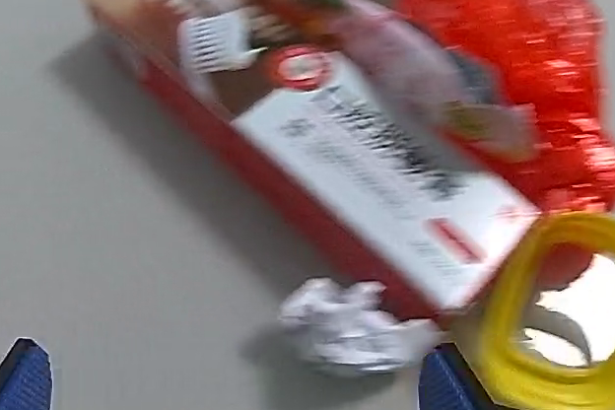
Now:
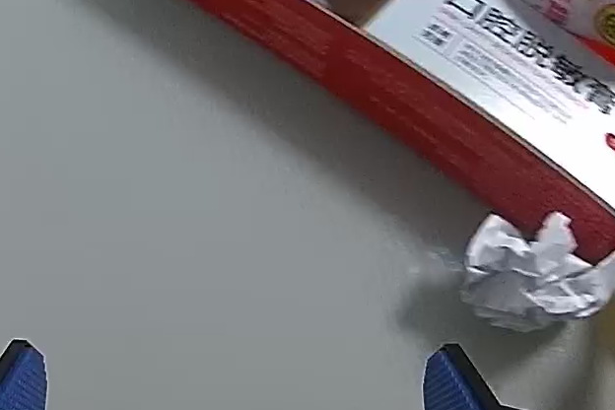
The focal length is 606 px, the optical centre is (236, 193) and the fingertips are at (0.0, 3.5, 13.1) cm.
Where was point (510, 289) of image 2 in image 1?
[309, 340]
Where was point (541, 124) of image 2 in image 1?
[371, 208]
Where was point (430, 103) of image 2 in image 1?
[284, 185]
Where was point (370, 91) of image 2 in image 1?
[249, 170]
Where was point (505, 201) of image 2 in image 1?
[343, 268]
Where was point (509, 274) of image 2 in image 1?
[310, 327]
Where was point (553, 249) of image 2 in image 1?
[357, 311]
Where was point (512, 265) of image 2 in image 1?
[312, 320]
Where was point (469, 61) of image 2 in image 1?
[320, 151]
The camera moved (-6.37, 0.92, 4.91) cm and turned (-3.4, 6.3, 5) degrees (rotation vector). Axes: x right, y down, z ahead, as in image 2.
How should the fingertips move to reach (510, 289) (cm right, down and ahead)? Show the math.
In image 1: (309, 340)
Lens distortion: too large to triangulate
Depth by eye ~ 14.6 cm
Right of the camera ~ 7.2 cm
Down from the camera ~ 2.5 cm
From the fingertips = (right, down, depth) - fingertips = (7.2, 2.5, 14.6) - (0.0, 3.5, 13.1) = (7.2, -1.0, 1.5) cm
If I closed now, would that point be between the fingertips? no
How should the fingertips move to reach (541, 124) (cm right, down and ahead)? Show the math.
In image 1: (371, 208)
Lens distortion: too large to triangulate
Depth by eye ~ 15.4 cm
Right of the camera ~ 8.6 cm
Down from the camera ~ -1.9 cm
From the fingertips = (right, down, depth) - fingertips = (8.6, -1.9, 15.4) - (0.0, 3.5, 13.1) = (8.6, -5.4, 2.3) cm
If I closed now, would that point be between the fingertips? no
